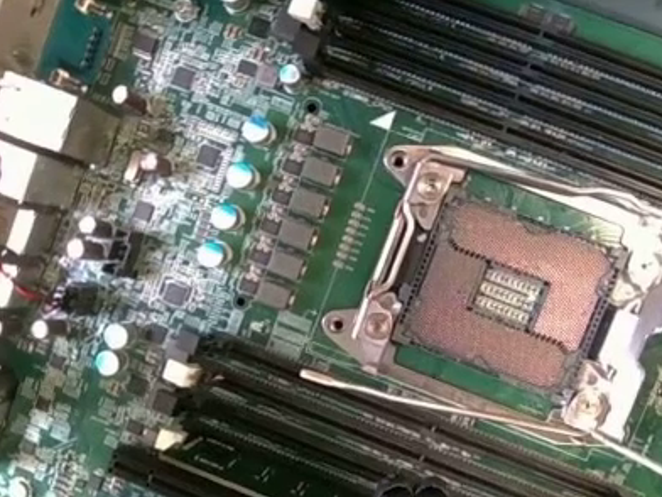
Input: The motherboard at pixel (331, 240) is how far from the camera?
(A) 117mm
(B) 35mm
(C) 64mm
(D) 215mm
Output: D
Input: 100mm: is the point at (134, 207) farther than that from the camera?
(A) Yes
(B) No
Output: A
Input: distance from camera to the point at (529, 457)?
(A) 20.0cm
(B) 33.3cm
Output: A
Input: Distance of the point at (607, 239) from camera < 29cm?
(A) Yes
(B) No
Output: A
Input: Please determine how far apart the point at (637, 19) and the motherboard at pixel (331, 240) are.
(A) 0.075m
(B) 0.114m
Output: B
